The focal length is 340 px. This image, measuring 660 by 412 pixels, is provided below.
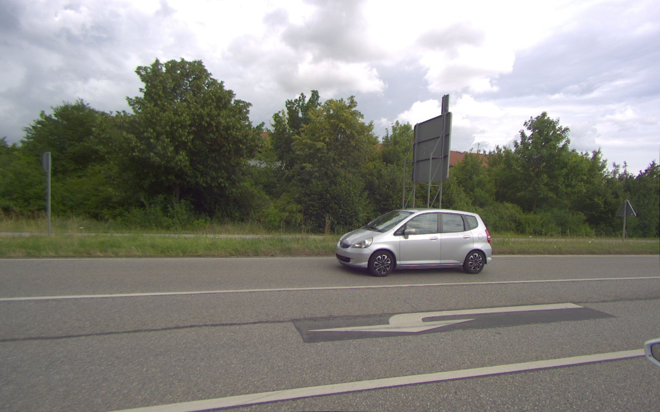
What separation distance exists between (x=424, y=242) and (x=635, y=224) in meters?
26.5

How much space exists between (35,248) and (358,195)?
1354 centimetres

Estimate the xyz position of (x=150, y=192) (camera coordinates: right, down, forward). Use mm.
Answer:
(-9915, -861, 18473)

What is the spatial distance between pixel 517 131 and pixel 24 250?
27.7 metres

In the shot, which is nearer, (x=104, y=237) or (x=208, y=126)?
(x=104, y=237)

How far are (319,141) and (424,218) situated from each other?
37.5ft

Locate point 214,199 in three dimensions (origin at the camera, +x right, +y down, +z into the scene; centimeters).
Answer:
(-770, -54, 2208)

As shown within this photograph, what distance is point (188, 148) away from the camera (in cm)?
1680

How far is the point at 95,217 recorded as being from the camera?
18365 mm

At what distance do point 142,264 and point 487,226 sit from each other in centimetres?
801

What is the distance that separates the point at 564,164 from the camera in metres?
23.5

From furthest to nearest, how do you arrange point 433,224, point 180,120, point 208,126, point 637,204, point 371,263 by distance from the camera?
1. point 637,204
2. point 208,126
3. point 180,120
4. point 433,224
5. point 371,263

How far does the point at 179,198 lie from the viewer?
55.7 feet

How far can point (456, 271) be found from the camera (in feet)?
25.6

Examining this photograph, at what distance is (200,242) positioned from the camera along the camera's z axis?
9593 millimetres

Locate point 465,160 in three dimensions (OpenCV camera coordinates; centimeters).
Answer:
(972, -338, 2472)

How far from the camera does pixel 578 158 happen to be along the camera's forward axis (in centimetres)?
2708

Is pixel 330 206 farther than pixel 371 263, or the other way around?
pixel 330 206

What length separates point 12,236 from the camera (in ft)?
30.9

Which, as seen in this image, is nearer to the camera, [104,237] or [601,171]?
[104,237]

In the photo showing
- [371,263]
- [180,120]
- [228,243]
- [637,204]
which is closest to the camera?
[371,263]

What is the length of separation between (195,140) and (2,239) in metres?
9.61

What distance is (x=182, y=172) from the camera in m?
16.8
